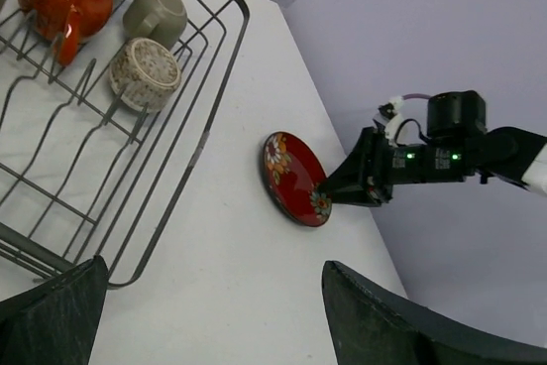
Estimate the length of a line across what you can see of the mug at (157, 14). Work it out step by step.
Physical span ≈ 6.5 cm
Opposite edges: (130, 6), (186, 23)
Span in the image = sqrt((186 - 130)^2 + (23 - 6)^2) = 59 px
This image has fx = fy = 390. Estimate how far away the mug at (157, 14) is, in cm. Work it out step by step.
Depth = focal length * physical span / span in the image = 390 * 6.5 / 59 = 43.0 cm
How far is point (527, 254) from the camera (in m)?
0.66
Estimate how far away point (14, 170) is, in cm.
33.0
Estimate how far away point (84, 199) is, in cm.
36.6
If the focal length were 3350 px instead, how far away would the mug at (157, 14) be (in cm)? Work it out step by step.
Depth = focal length * physical span / span in the image = 3350 * 6.5 / 59 = 369.1 cm
